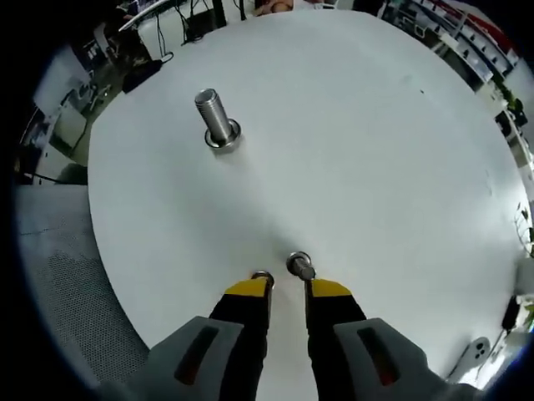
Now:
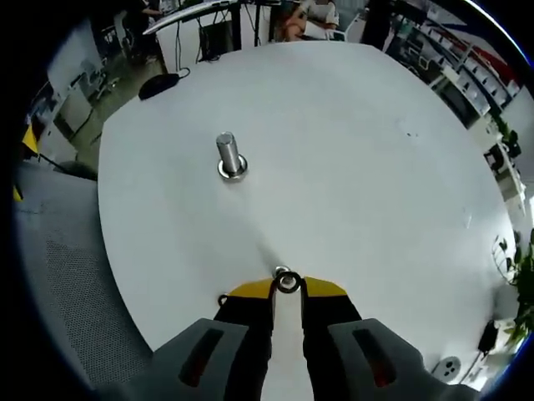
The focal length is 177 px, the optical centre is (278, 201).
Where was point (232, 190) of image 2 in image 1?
[225, 163]
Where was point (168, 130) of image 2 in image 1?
[154, 114]
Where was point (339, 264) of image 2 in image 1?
[362, 240]
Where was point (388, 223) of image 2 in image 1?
[412, 188]
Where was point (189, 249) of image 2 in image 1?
[184, 239]
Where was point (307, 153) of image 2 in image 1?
[311, 113]
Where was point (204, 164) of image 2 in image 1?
[194, 140]
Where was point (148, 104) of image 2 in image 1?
[133, 94]
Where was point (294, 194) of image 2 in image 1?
[300, 159]
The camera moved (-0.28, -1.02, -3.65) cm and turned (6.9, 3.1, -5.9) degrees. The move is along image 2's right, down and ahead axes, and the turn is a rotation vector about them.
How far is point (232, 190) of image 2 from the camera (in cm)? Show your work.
Same point in image 1: (225, 163)
Lens distortion: small
Corrected for the turn = (225, 163) rotated by (-6.9, -3.1, 5.9) degrees = (219, 179)
Parallax in x = 219 - 232 = -13 px
Pixels from centre = 219 - 278 = -59 px
Depth = (focal length × move right - pixels from centre × move ahead) / parallax = (177 × (-0.28) - (-59) × (-3.65)) / (-13) = (-49.56 - 215.35) / (-13) = -264.91 / (-13) = 20.4 cm
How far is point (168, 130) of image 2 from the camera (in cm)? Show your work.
Same point in image 1: (154, 114)
Lens distortion: too large to triangulate
Depth by eye ≈ 23.9 cm
